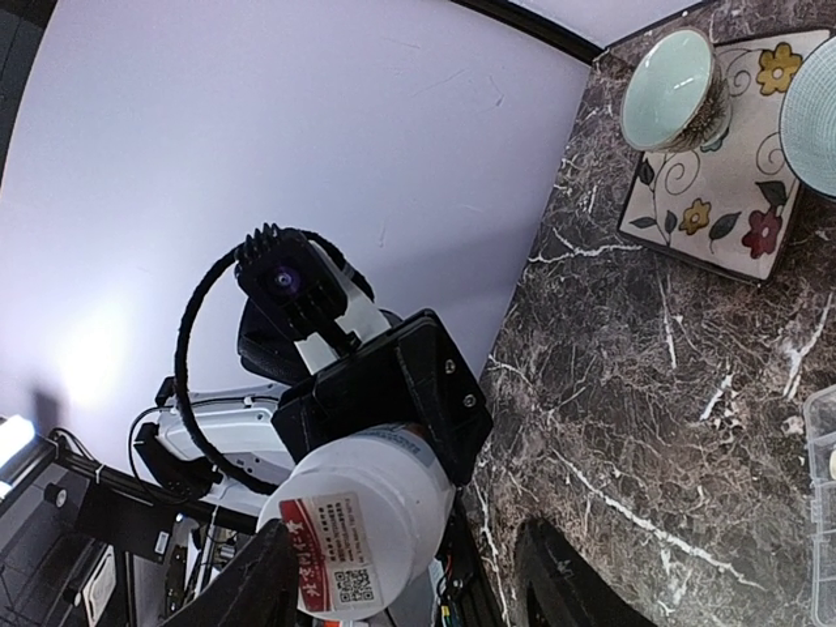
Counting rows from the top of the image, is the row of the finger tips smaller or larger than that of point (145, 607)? The row number is smaller for the finger tips.
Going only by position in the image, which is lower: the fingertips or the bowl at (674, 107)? In the image, the fingertips appear lower than the bowl at (674, 107).
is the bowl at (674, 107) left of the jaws no
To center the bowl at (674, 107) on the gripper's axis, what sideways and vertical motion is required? Shift 9 in right and 5 in up.
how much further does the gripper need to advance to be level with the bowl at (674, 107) 12 in from the fingertips.
